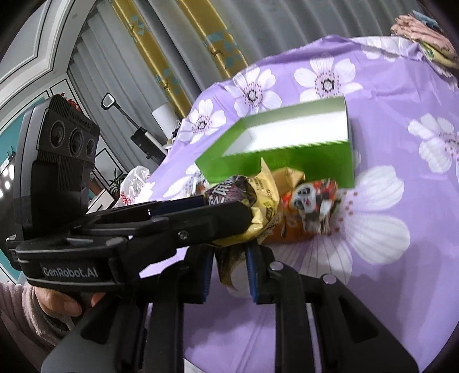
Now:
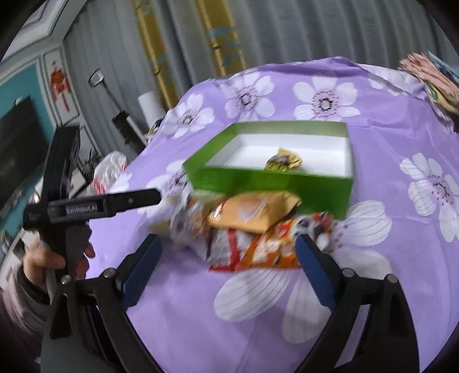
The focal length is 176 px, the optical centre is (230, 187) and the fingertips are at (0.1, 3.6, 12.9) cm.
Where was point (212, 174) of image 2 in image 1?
[223, 164]
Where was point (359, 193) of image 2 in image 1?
[367, 160]
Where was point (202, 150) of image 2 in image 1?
[214, 146]
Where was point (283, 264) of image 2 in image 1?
[291, 236]
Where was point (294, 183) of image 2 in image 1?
[294, 157]
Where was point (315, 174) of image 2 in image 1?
[311, 144]
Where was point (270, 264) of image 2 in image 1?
[279, 238]
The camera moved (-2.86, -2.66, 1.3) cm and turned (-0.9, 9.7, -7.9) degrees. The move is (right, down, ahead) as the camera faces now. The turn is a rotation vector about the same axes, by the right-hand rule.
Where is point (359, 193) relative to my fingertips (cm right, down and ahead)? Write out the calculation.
Same point in image 1: (367, 160)
Lens distortion: too large to triangulate
Depth by eye ≈ 22.4 cm
Right of the camera ≈ 20.4 cm
Down from the camera ≈ 0.9 cm
From the fingertips = (right, down, depth) − fingertips = (20.4, 0.9, 22.4) − (0.1, 3.6, 12.9) = (20.3, -2.7, 9.5) cm
Between the fingers? no
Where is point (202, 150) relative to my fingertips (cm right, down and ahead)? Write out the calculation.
Same point in image 1: (214, 146)
Lens distortion: small
With the camera's turn undone = (214, 146) rotated by (0.9, -9.7, 7.9) degrees = (189, 138)
Parallax in x = 189 − 202 = -13 px
Pixels from centre = 189 − 230 = -41 px
Depth = (focal length × move right − pixels from centre × move ahead) / parallax = (176 × (-2.86) − (-41) × 1.3) / (-13) = (-503.36 − (-53.3)) / (-13) = -450.06 / (-13) = 34.6 cm
Right of the camera ≈ -5.6 cm
Down from the camera ≈ -7.5 cm
From the fingertips = (right, down, depth) − fingertips = (-5.6, -7.5, 34.6) − (0.1, 3.6, 12.9) = (-5.7, -11.1, 21.7) cm
Between the fingers? no
